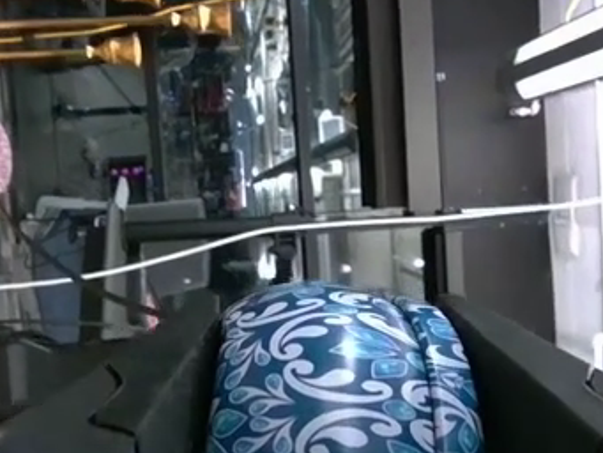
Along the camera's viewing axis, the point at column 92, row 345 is 57.6 centimetres out.
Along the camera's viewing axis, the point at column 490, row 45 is 325.2 centimetres out.
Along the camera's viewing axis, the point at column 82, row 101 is 336.1 centimetres out.
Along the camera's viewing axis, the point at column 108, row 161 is 338.1 centimetres out.
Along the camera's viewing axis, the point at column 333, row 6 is 352.5 centimetres out.
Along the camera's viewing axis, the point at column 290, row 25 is 349.2 centimetres out.
